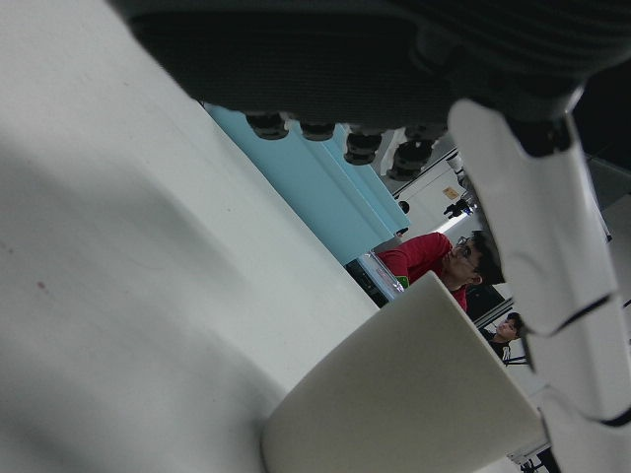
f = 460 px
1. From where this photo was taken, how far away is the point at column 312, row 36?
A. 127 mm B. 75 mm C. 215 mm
B.
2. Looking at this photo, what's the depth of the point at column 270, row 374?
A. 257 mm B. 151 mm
A.
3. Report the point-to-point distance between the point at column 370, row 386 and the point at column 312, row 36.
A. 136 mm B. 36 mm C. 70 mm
A.
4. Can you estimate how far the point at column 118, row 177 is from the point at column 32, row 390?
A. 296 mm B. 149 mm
B.
